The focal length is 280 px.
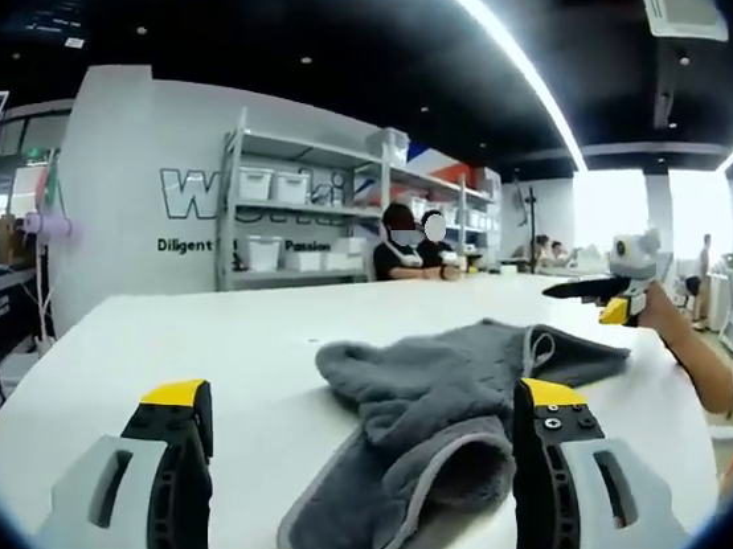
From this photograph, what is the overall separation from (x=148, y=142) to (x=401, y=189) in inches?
122.27

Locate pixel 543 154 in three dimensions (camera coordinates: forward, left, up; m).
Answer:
(4.167, -3.354, 2.216)

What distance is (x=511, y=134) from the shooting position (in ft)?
11.687

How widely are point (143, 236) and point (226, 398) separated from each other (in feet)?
7.865

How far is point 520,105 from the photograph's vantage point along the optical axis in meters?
2.755

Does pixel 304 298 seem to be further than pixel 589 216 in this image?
No

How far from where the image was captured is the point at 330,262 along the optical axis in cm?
248.9

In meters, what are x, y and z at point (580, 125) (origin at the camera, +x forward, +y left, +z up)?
(2.835, -3.240, 2.181)

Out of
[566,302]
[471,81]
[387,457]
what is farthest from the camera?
[471,81]

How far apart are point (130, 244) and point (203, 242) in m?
0.708

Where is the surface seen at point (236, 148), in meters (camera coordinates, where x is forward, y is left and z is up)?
(1.747, 0.954, 0.911)

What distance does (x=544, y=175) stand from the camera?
15.619ft

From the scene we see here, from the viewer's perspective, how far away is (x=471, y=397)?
0.575 ft

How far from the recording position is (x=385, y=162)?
2630 mm

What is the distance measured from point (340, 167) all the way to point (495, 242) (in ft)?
10.152

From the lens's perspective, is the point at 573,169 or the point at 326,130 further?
the point at 573,169

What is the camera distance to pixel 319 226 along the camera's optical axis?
2988 mm

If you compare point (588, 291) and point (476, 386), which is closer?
point (476, 386)

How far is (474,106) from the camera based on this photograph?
9.648ft

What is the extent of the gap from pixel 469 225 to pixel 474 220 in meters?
0.172

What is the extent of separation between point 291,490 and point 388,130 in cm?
311.5

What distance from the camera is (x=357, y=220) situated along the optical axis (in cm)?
321.9

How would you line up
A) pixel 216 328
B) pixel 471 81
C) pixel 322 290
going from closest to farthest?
pixel 216 328, pixel 322 290, pixel 471 81
